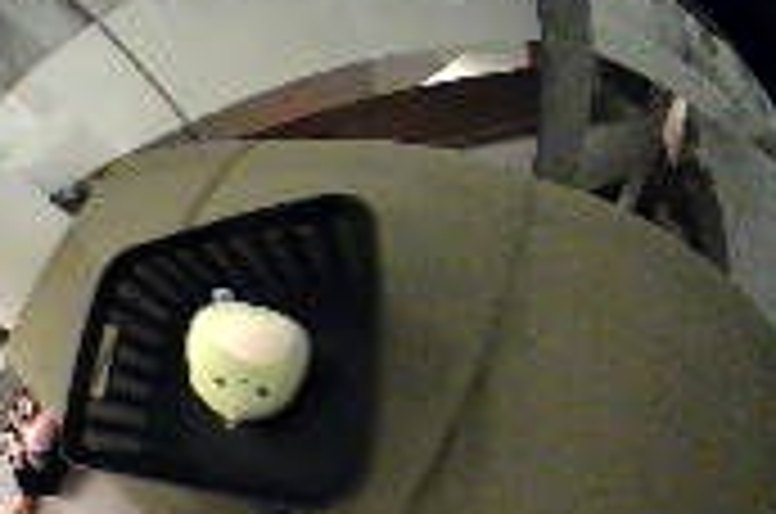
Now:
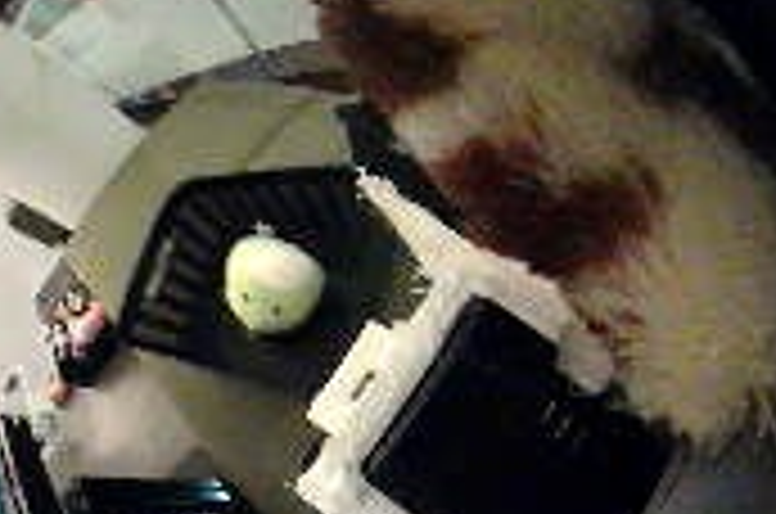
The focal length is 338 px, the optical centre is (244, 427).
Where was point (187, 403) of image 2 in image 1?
[161, 513]
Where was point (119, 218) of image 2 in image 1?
[55, 309]
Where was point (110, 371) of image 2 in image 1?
[72, 479]
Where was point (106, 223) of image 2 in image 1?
[42, 317]
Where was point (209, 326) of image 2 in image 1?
[176, 425]
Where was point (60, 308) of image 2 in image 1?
[11, 415]
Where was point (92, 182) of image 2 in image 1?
[25, 280]
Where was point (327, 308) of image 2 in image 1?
[319, 381]
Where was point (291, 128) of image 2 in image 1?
[232, 174]
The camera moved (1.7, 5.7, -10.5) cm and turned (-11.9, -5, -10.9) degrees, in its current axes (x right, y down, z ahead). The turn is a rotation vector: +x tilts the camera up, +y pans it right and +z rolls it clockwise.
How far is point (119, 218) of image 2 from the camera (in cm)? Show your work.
In image 1: (55, 309)
Lens distortion: too large to triangulate
Depth: about 83.8 cm
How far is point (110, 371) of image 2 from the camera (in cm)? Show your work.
In image 1: (72, 479)
Lens distortion: too large to triangulate
Depth: about 147.3 cm
